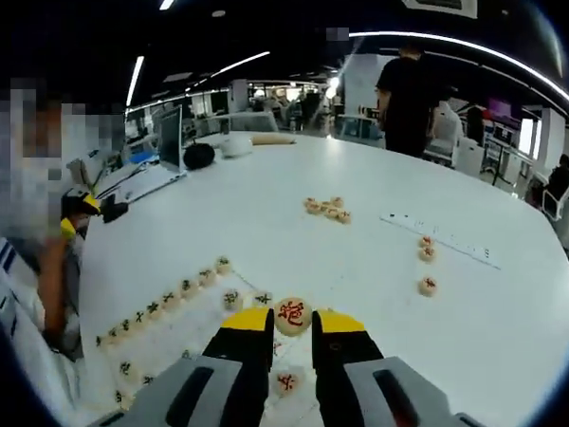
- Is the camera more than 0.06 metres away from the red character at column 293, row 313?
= Yes.
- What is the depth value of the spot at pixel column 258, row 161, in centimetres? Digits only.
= 73.9
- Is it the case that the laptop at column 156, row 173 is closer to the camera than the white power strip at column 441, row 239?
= No.
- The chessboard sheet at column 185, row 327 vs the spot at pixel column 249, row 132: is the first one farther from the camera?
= No.
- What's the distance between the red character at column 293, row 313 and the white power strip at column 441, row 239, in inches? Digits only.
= 13.6
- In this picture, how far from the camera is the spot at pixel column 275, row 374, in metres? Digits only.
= 0.153
